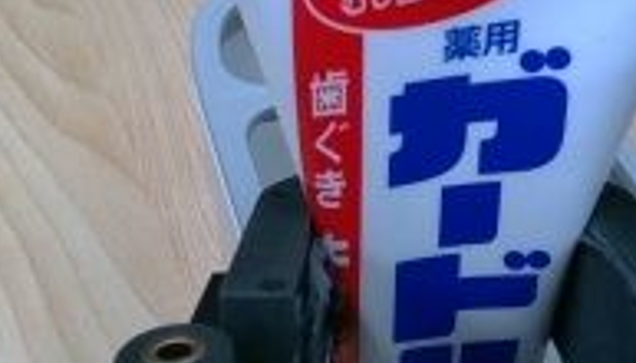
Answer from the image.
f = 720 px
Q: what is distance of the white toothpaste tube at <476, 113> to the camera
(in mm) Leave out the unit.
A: 68
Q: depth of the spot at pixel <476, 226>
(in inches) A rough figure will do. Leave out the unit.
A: 3
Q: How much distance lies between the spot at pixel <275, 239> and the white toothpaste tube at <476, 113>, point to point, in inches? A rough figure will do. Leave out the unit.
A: 1
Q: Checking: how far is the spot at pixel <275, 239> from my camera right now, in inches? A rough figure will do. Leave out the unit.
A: 3
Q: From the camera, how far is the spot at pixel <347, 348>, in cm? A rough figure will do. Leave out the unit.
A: 9
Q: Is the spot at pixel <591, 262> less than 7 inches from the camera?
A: yes
